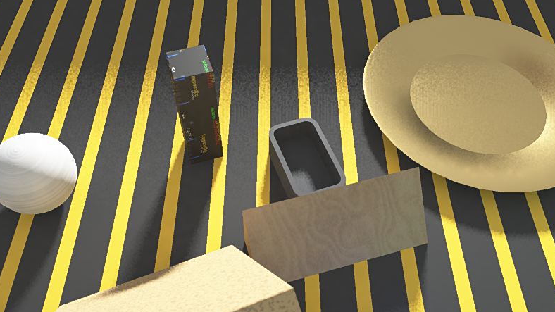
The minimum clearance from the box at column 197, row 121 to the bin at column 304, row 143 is 4 cm.
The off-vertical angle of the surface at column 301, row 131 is 0°.
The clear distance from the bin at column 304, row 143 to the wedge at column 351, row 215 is 1 cm.
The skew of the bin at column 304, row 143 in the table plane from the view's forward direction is 22°.
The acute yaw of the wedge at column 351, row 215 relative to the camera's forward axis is 72°.
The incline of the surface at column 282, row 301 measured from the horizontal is 33°.
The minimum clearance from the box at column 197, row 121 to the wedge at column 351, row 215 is 9 cm.
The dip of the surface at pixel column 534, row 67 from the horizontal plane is 18°.
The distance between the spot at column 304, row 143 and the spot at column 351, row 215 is 10 cm.
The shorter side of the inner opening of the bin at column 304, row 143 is 4 cm.
